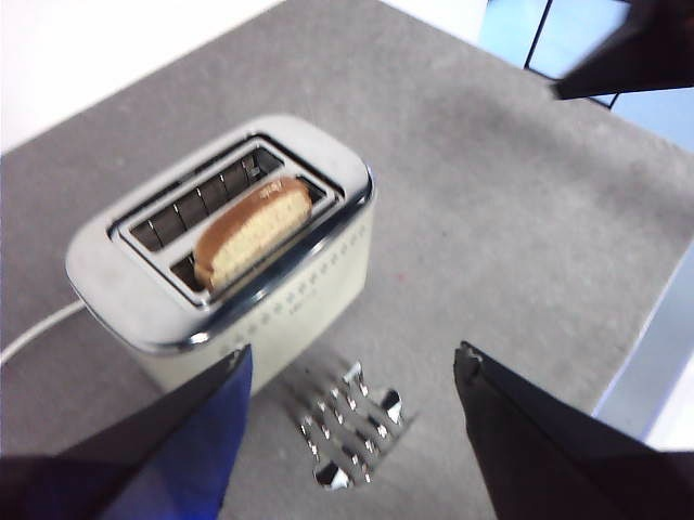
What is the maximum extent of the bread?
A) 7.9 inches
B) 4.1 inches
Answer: B
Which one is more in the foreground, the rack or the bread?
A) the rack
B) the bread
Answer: B
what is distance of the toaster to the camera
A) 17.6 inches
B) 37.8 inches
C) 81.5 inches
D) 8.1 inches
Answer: A
